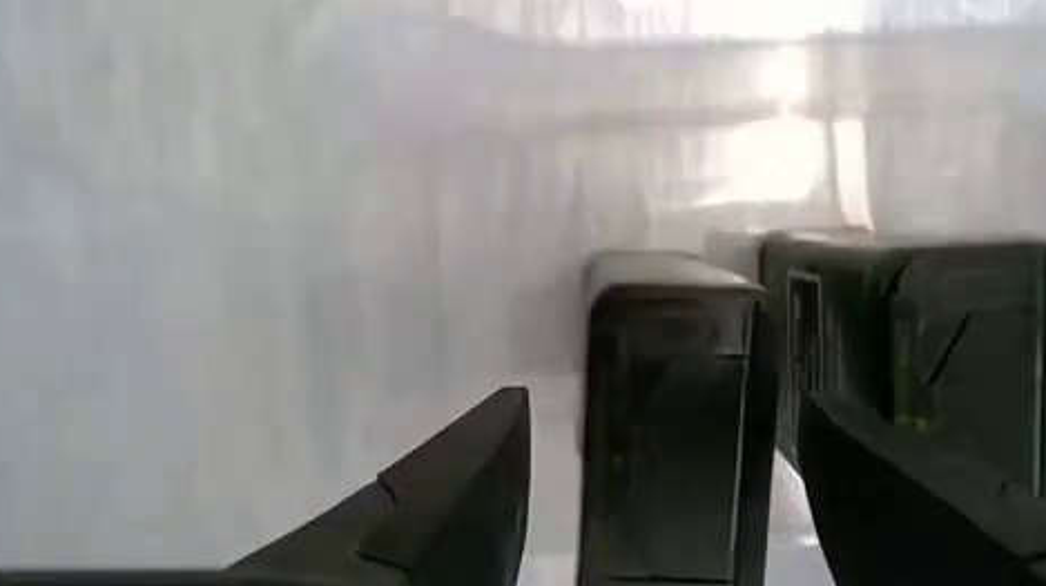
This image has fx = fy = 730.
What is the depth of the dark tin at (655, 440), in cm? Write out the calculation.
Real size ≈ 2.9 cm
Edge pixels: (586, 438), (773, 445)
Size in pixels = √((773 - 586)² + (445 - 438)²) = 187 px
Distance = focal length · real size / size in pixels = 730 · 2.9 / 187 = 11.3 cm
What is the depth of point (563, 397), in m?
0.199
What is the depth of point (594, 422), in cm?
11.2
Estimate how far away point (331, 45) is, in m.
0.186
